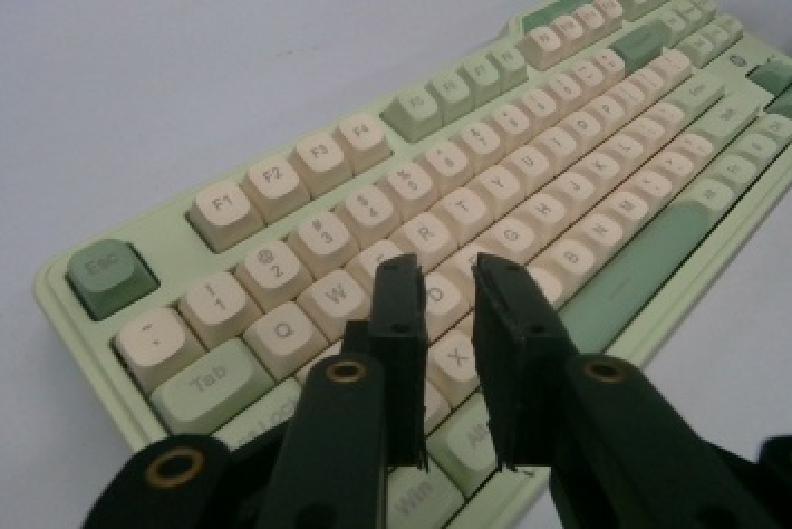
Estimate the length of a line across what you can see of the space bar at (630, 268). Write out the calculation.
True span ≈ 1.7 cm
Opposite edges: (617, 255), (655, 293)
Span in the image = √((655 - 617)² + (293 - 255)²) = 54 px
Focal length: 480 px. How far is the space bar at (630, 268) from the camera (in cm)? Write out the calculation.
Distance = focal length · true span / span in the image = 480 · 1.7 / 54 = 15.1 cm
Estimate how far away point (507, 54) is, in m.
0.207
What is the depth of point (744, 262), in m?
0.205
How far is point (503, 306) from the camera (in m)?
0.085
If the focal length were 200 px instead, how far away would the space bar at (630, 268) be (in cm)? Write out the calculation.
Distance = focal length · true span / span in the image = 200 · 1.7 / 54 = 6.3 cm
